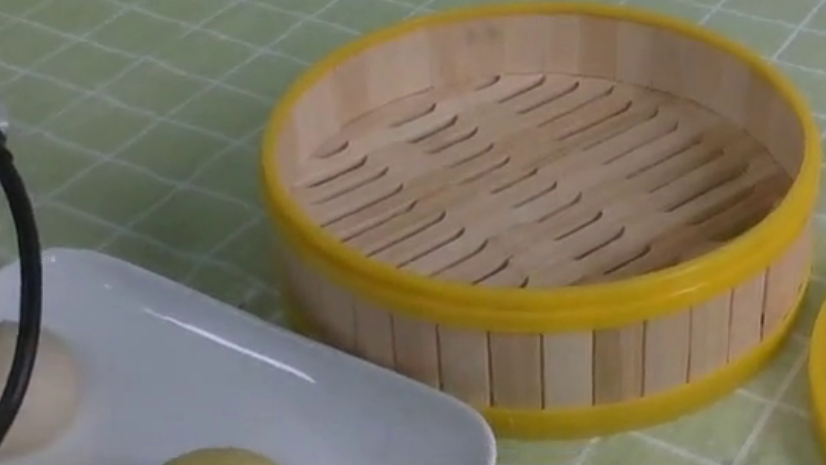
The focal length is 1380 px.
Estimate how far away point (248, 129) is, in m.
0.691
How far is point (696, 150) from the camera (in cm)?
61.3
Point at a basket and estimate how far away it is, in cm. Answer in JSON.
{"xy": [546, 156], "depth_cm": 61.3}
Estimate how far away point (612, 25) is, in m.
0.642
